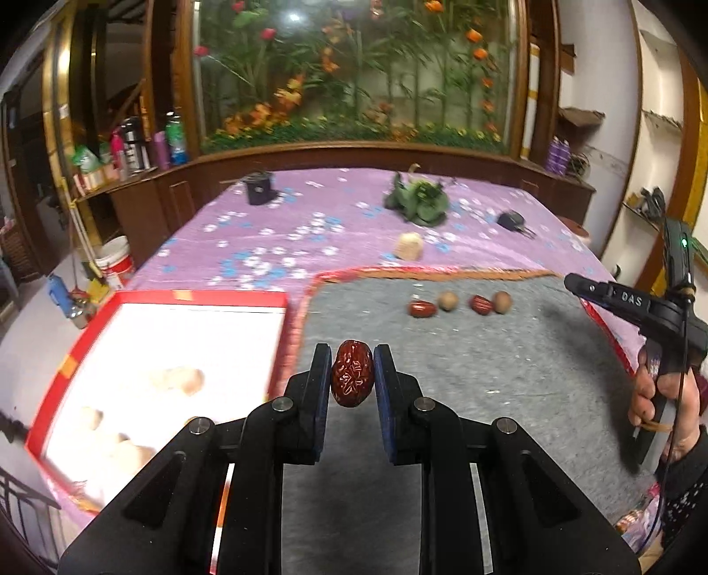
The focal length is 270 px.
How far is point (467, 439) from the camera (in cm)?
6.6
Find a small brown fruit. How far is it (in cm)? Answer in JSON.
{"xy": [502, 300], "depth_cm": 27.7}
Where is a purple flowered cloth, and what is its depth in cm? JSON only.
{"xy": [328, 220], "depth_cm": 48.1}
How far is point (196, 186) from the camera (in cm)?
130.9
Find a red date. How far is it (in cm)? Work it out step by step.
Location: (352, 370)
Opposite edges: (350, 407), (355, 340)
Span in pixels = √((355 − 350)² + (407 − 340)²) = 67 px
True span ≈ 3.0 cm
Distance from the camera = focal length × true span / span in pixels = 270 × 3.0 / 67 = 12.1 cm
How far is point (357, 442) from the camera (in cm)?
18.0
